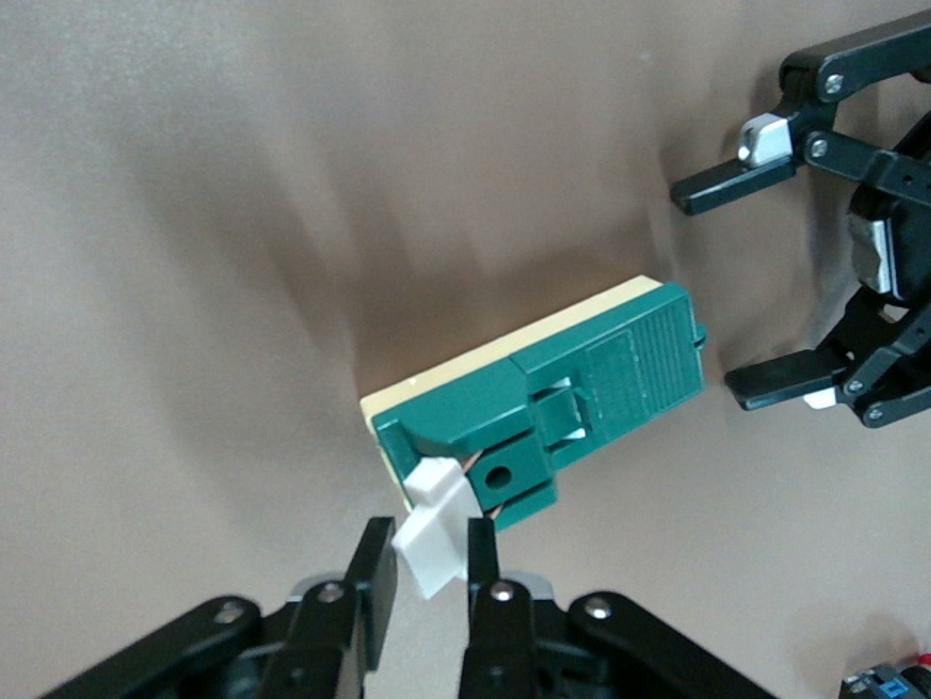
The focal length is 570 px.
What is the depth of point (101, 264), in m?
0.16
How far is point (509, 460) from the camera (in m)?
0.17
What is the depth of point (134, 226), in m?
0.16
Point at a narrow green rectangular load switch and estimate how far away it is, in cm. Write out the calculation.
Pixel: (560, 386)
Edge pixels: (395, 479), (703, 343)
Size in the image = √((703 − 395)² + (479 − 343)²) = 337 px
True size ≈ 12.0 cm
Distance = focal length × true size / size in the image = 570 × 12.0 / 337 = 20.3 cm
